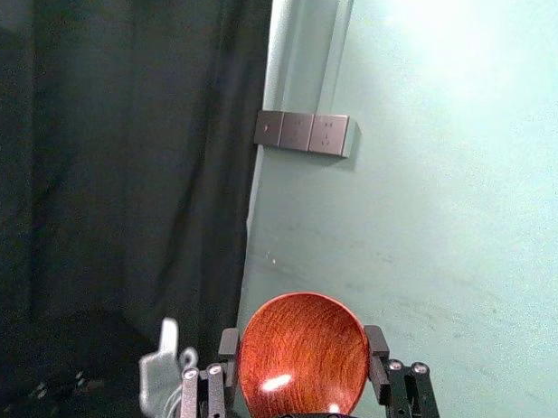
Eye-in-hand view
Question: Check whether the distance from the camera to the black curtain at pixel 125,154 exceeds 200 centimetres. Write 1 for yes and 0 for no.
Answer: 0

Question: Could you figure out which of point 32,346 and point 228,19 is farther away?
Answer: point 228,19

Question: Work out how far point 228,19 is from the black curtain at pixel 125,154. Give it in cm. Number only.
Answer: 38.9

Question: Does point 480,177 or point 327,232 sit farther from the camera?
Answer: point 327,232

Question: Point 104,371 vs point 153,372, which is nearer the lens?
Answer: point 153,372

